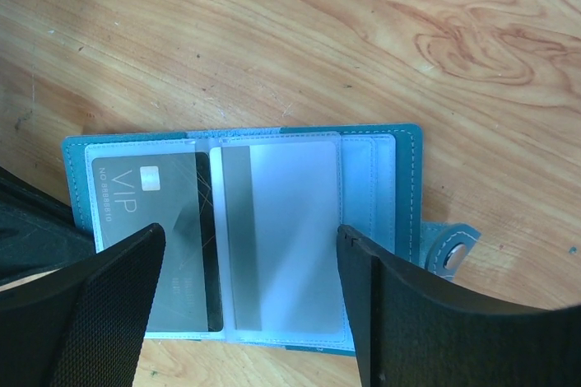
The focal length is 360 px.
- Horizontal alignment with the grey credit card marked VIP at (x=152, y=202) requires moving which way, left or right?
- Left.
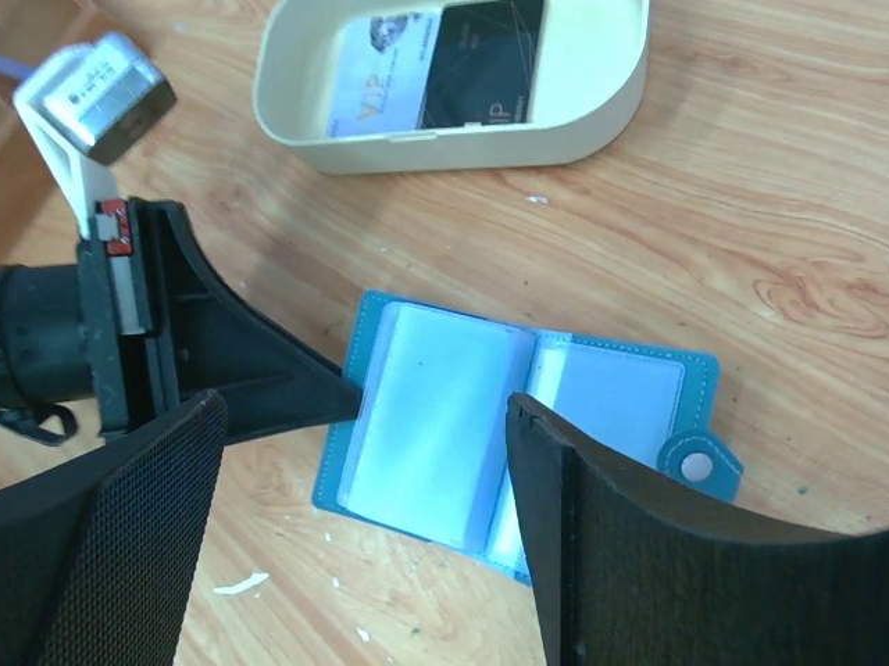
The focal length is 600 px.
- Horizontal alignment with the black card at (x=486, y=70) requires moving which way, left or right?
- Right.
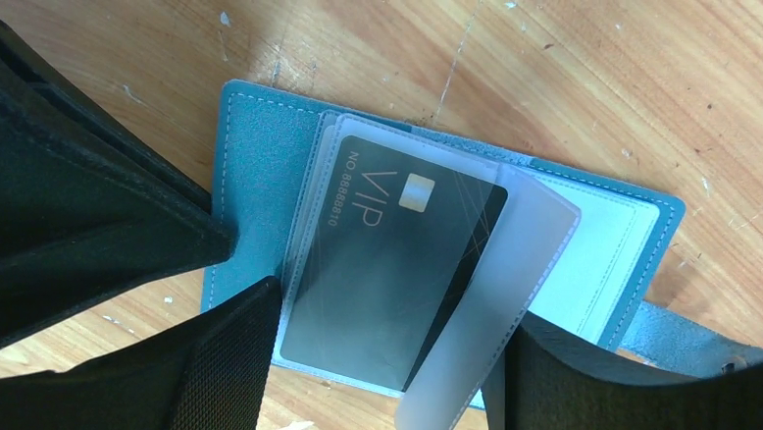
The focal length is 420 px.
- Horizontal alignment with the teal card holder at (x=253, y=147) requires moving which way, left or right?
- Left.
